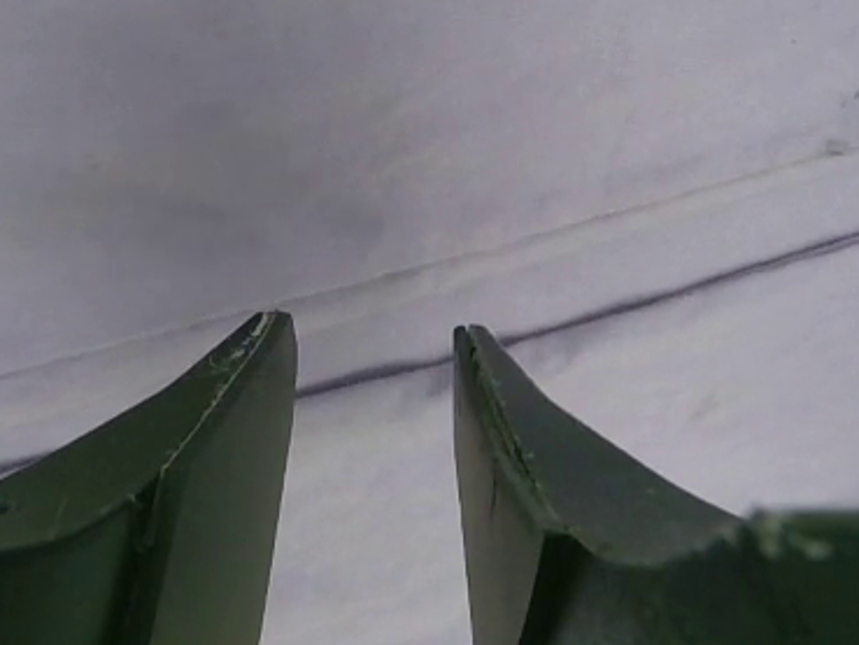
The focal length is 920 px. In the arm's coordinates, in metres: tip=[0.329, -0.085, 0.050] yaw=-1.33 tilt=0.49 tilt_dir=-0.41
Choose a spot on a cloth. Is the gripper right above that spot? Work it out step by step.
Cloth: pixel (671, 26)
Spot straight below the gripper: (323, 243)
Gap right in the picture ≈ 0.070 m
Gap up in the picture ≈ 0.037 m
Picture right, in the arm's axes = (cos(yaw), sin(yaw)) = (cos(-1.33), sin(-1.33)) = (0.238, -0.971)
Picture up, in the arm's axes = (-sin(yaw), cos(yaw)) = (0.971, 0.238)
Move = gap right × picture right + gap up × picture up = 0.070 × (0.238, -0.971) + 0.037 × (0.971, 0.238) = (0.053, -0.059) m
Goal = tip + move = (0.329, -0.085) + (0.053, -0.059) = (0.382, -0.144) m
Length of the move = √(0.053² + (-0.059)²) = 0.079 m
Lined up (within 0.02 m)? 0.079 ≥ 0.02, so no
